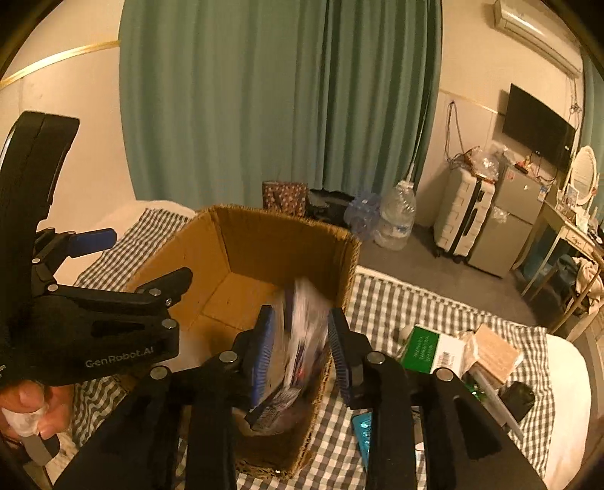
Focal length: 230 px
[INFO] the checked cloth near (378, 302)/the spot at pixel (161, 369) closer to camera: The spot at pixel (161, 369).
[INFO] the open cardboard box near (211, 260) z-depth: 14.1 in.
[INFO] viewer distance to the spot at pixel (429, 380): 2.6 in.
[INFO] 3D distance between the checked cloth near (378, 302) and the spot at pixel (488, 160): 57.2 in.
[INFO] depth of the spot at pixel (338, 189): 80.8 in.
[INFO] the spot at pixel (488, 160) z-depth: 41.6 in.
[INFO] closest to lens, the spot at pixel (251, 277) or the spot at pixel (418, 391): The spot at pixel (418, 391).
